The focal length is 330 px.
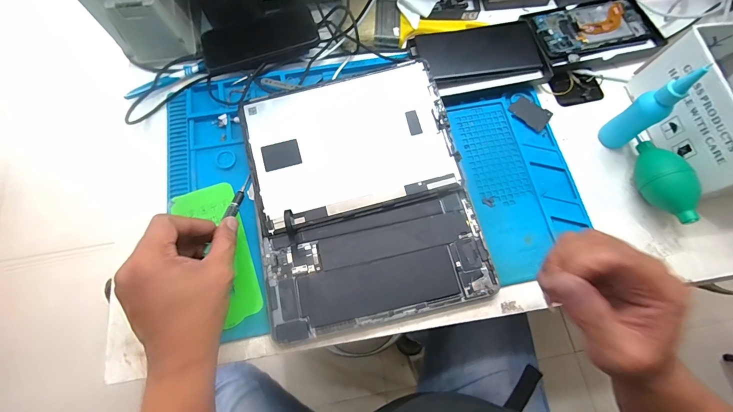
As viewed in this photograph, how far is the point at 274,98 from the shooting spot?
403 millimetres

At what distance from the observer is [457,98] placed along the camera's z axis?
43.1cm

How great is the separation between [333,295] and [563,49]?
17.69 inches

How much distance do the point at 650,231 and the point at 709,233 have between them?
0.254 feet

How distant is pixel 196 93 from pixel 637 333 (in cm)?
51.0

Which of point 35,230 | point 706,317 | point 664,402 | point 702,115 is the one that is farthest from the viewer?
point 35,230

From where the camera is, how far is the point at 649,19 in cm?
47.6

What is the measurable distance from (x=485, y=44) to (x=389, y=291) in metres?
0.347

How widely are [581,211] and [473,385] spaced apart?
11.68 inches

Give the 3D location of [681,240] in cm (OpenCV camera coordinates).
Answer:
(36.6, 4.0, 38.1)

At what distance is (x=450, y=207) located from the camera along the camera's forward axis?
384 mm

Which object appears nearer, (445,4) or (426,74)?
(426,74)

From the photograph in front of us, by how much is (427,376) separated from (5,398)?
1.345 m

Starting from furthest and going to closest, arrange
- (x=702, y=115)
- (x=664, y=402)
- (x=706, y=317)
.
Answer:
(x=706, y=317)
(x=702, y=115)
(x=664, y=402)

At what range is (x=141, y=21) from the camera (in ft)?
1.276

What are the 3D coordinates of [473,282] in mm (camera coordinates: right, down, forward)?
(116, 83, 355)

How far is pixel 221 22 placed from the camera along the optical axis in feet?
1.522

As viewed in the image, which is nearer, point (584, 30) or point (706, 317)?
point (584, 30)

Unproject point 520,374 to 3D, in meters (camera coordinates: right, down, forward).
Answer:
(0.224, 0.245, 0.475)

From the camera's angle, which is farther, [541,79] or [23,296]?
[23,296]

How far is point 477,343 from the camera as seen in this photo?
1.619 feet

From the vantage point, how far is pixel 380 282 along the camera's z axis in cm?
36.0

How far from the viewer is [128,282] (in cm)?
26.5
